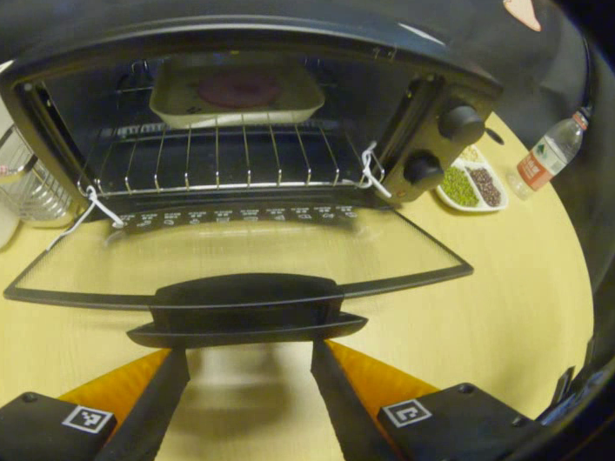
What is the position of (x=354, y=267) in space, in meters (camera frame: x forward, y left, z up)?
(0.230, -0.040, -0.035)

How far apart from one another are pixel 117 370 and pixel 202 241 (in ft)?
0.466

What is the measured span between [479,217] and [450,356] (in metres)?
0.192

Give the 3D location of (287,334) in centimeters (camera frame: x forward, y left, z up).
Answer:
(11.3, 0.7, -5.1)

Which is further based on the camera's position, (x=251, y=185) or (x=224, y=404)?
(x=251, y=185)

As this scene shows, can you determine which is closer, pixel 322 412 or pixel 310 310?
pixel 310 310

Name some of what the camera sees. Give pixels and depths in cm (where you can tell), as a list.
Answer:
- black electric oven (432, 93): 15.8 cm
- light wooden table (511, 297)
- wire rack (215, 158)
- door handle (245, 315): 10.7 cm
- water bottle (550, 154)

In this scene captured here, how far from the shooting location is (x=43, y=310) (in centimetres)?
14.8

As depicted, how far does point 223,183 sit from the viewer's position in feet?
0.734

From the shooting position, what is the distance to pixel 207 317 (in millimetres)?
104

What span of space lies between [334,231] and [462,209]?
0.561 ft

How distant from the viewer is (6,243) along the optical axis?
6.41 inches

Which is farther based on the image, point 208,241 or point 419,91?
point 208,241

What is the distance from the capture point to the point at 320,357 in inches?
5.12

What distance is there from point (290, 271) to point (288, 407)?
0.397 feet

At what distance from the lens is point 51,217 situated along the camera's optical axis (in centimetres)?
18.5

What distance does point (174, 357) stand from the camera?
0.367 feet

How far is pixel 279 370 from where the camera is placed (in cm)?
18.0
